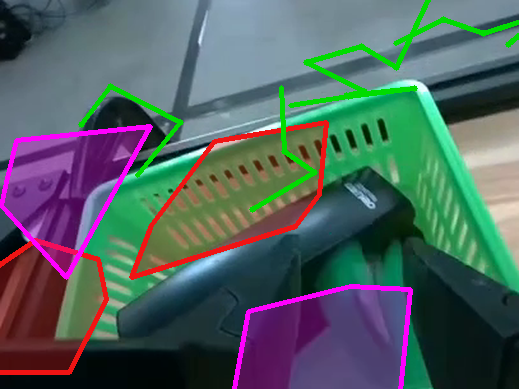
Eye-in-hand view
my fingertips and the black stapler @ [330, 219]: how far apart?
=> 3.2cm
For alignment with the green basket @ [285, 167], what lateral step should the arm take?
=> 2.2cm to the left
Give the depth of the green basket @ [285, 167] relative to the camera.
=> 16.9cm
